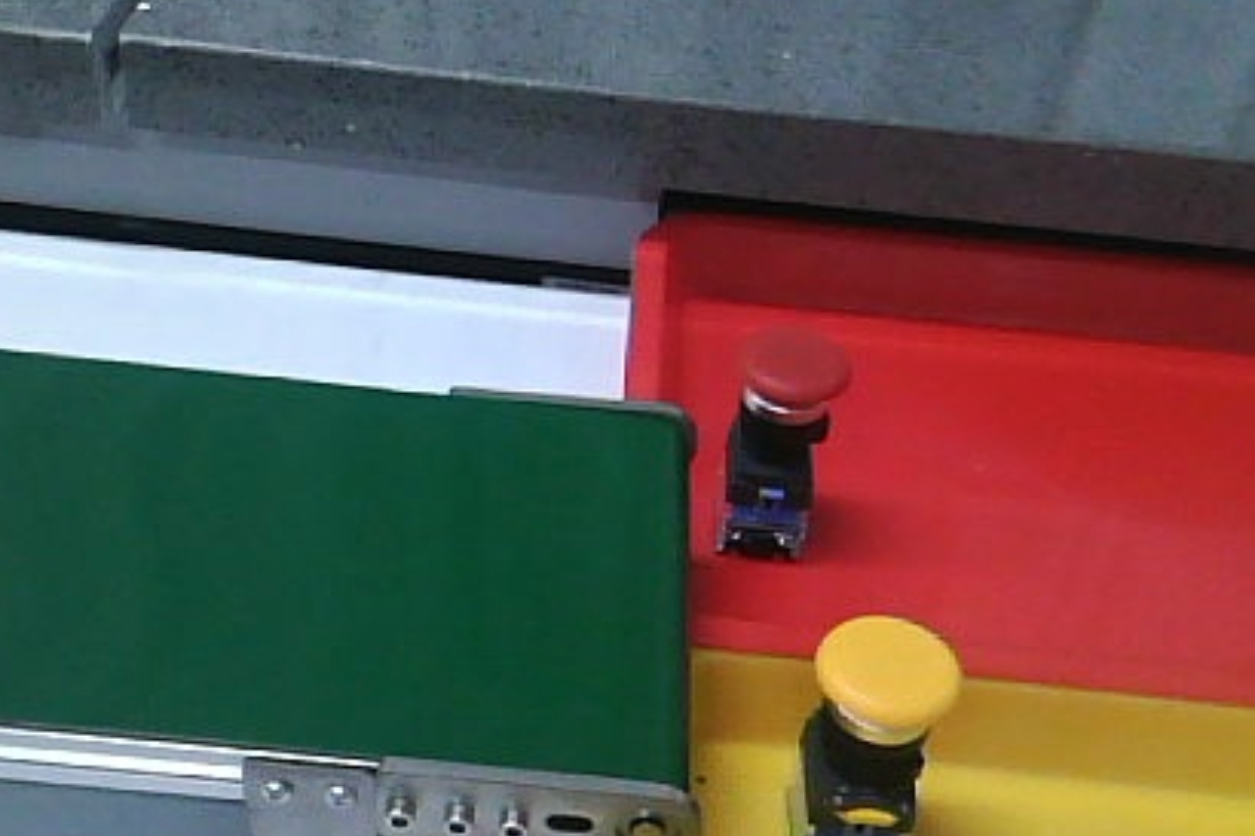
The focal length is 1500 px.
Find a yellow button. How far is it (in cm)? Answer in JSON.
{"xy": [889, 672], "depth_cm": 39.2}
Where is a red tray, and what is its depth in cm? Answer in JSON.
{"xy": [1134, 473], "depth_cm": 57.9}
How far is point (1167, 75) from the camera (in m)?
0.627
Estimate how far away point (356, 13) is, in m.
0.617
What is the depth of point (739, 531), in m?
0.525
